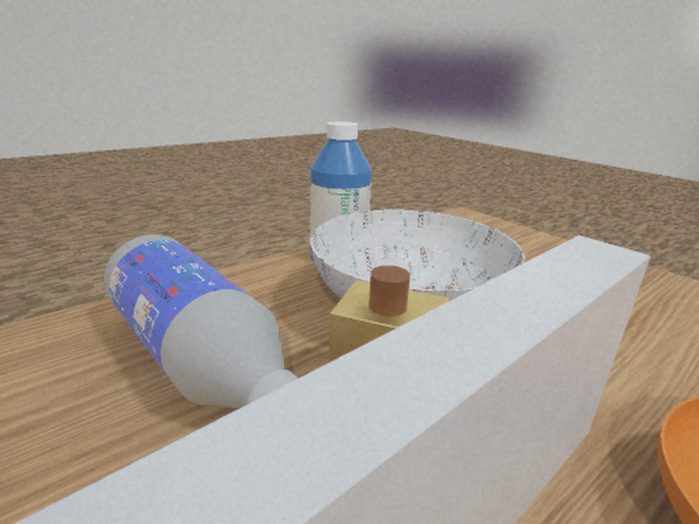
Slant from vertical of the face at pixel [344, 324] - 1°
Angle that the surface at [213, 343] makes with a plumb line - 46°
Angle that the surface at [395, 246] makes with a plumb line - 40°
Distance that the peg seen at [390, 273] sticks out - 21 millimeters
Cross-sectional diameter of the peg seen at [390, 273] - 22 millimeters
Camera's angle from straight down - 66°
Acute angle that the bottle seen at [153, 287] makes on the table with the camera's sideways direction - 48°
